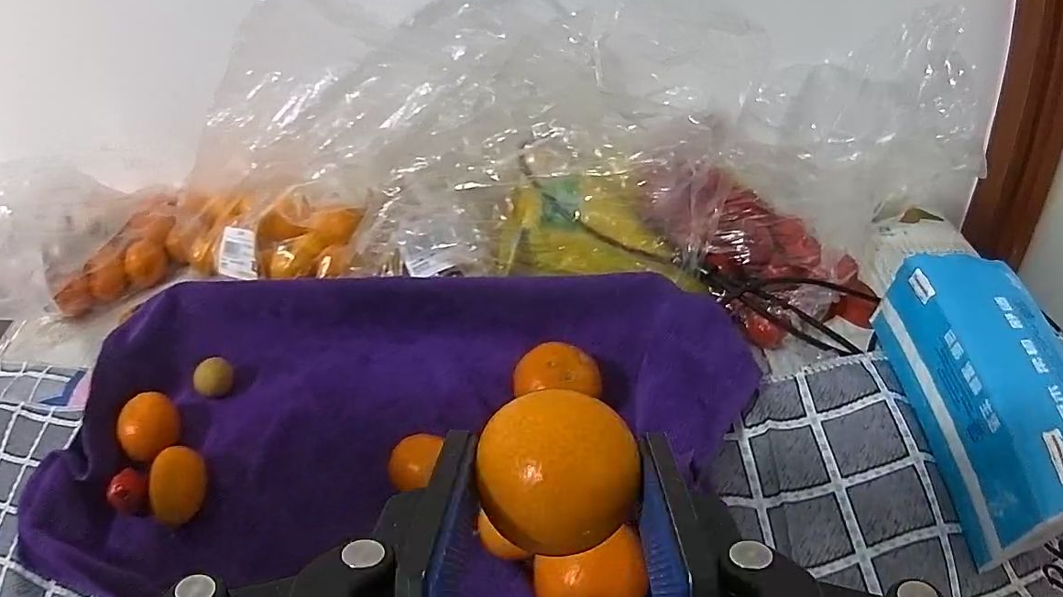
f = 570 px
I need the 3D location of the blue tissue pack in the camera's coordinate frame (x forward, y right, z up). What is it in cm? (17.5, 19.4, -5.4)
